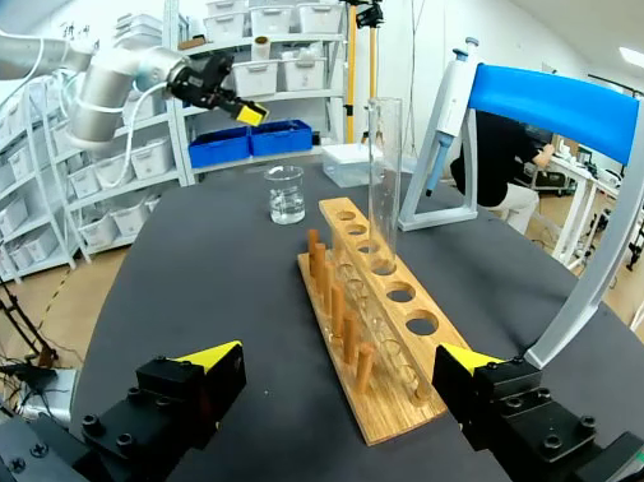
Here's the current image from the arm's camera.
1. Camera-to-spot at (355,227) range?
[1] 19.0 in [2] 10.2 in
[2] 10.2 in
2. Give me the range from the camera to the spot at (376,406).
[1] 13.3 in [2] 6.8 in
[2] 6.8 in
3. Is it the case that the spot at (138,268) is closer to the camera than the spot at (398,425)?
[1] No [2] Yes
[1] No
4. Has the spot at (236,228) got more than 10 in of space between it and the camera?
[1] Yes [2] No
[1] Yes
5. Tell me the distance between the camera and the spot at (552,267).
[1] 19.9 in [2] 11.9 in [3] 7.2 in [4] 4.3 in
[2] 11.9 in
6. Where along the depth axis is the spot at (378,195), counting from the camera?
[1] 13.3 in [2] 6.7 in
[2] 6.7 in
